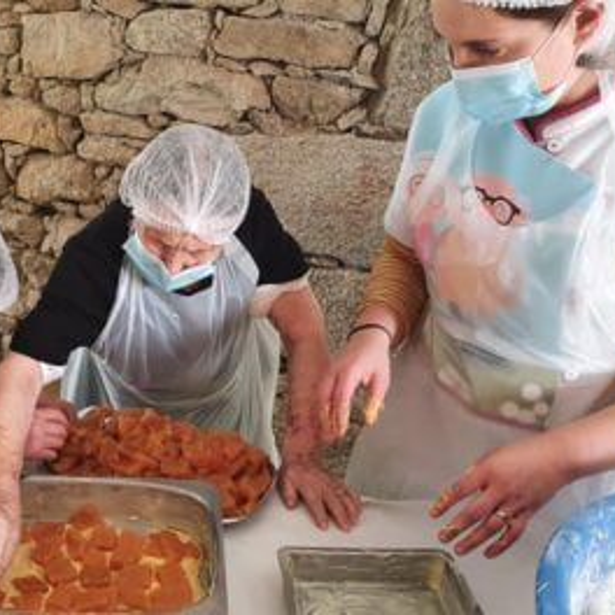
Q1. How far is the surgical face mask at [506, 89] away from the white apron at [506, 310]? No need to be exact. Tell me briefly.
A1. Looks like 0.3m.

